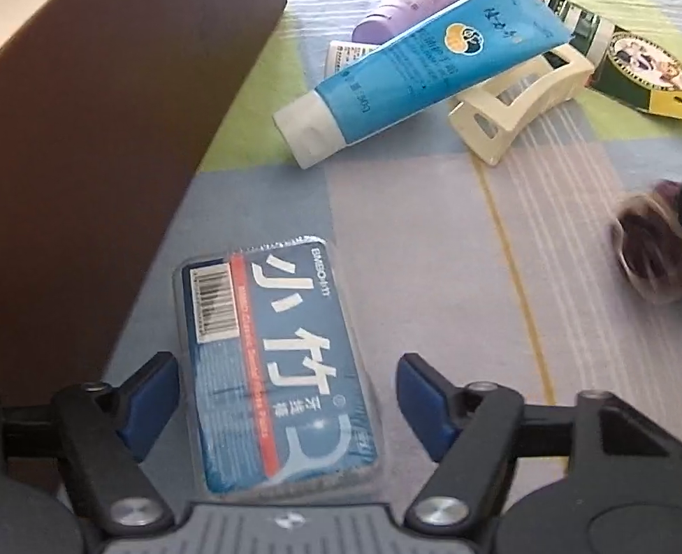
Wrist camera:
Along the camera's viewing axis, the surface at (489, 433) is eight centimetres out.
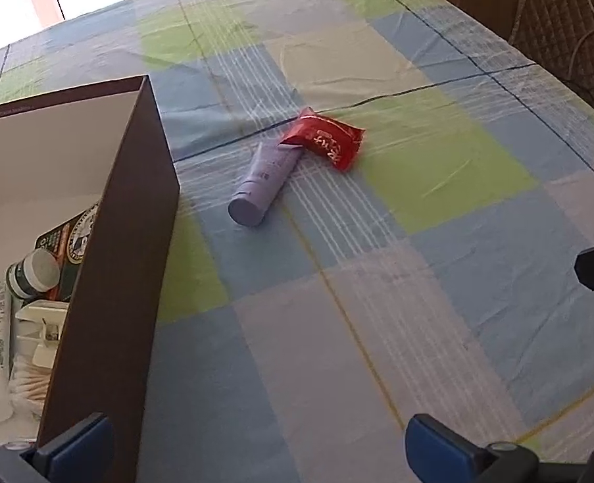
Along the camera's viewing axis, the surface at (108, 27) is sixty-six centimetres out.
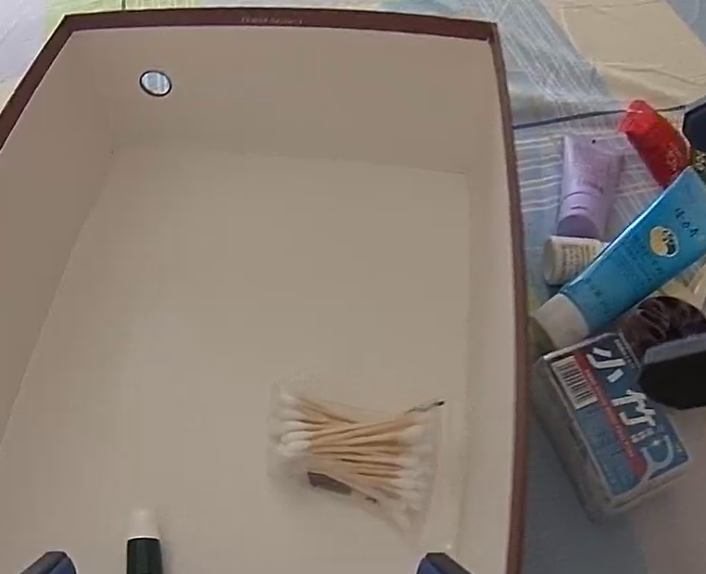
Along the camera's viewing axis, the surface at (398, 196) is forty-three centimetres out.
